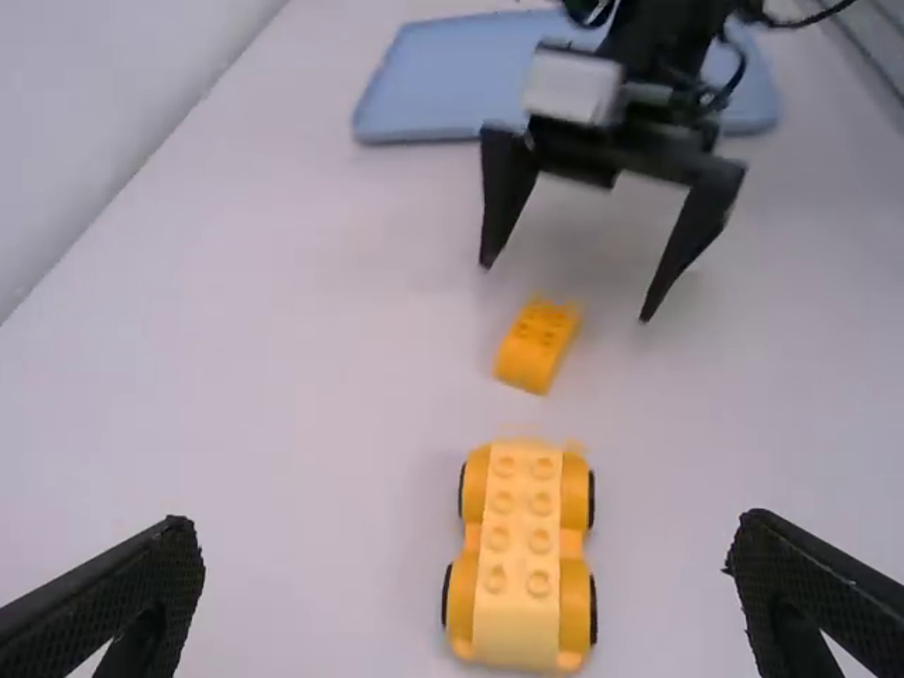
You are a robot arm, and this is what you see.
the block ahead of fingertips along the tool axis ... 20.4 cm
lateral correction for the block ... right
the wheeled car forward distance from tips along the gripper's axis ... 8.4 cm
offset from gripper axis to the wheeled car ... 2.1 cm to the right, 9.4 cm down
